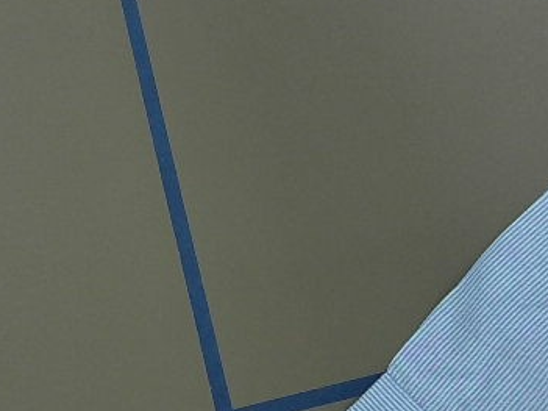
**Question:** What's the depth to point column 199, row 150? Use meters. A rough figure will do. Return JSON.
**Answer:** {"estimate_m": 0.46}

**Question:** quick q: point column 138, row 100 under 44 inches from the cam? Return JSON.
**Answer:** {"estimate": true}

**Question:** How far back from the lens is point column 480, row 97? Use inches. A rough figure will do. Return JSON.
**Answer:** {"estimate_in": 18}

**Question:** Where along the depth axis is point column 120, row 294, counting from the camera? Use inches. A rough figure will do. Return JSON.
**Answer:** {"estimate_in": 17}

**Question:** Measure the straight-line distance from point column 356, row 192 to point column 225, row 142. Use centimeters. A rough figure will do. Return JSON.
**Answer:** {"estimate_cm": 9}

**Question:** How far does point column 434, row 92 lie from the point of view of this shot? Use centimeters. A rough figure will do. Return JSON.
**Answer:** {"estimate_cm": 47}

